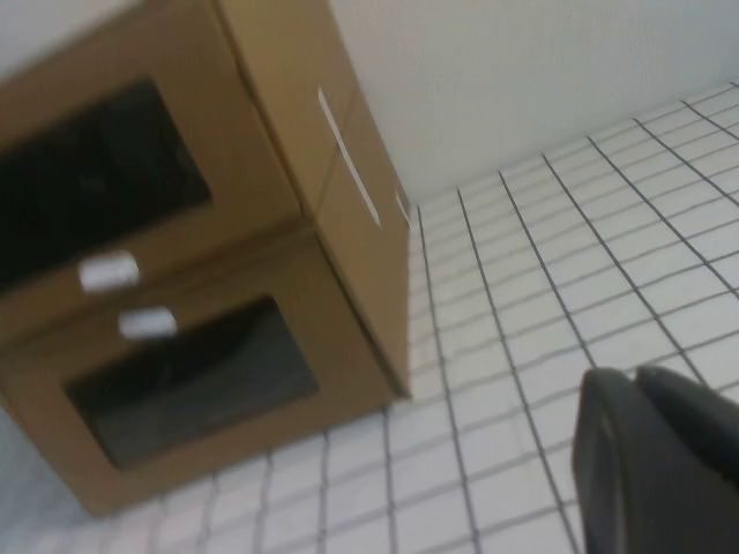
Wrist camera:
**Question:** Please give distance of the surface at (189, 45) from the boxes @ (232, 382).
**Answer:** 8.9 in

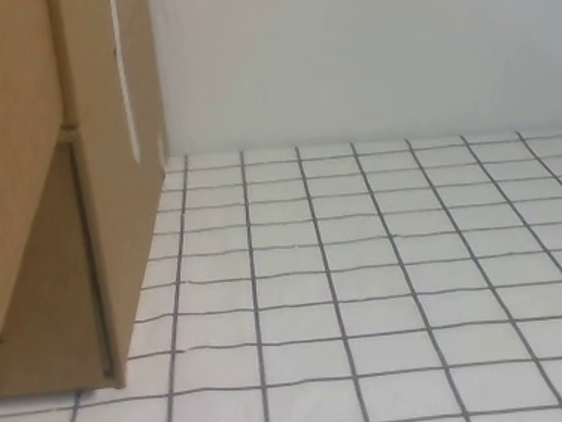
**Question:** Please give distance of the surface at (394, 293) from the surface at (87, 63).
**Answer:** 8.9 in

